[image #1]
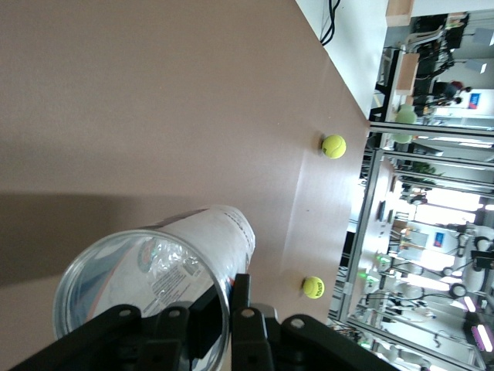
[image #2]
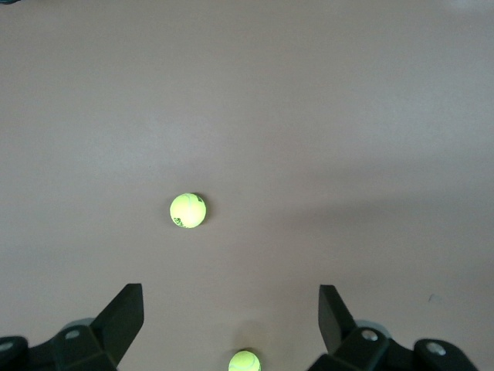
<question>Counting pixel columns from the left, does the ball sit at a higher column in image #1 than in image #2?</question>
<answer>yes</answer>
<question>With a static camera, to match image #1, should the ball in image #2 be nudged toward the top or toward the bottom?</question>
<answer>toward the top</answer>
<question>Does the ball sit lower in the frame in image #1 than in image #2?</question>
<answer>no</answer>
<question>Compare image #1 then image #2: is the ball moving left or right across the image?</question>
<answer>left</answer>
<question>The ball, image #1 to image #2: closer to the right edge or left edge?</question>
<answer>left edge</answer>
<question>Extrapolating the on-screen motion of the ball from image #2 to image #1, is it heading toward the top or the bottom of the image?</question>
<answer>the top</answer>
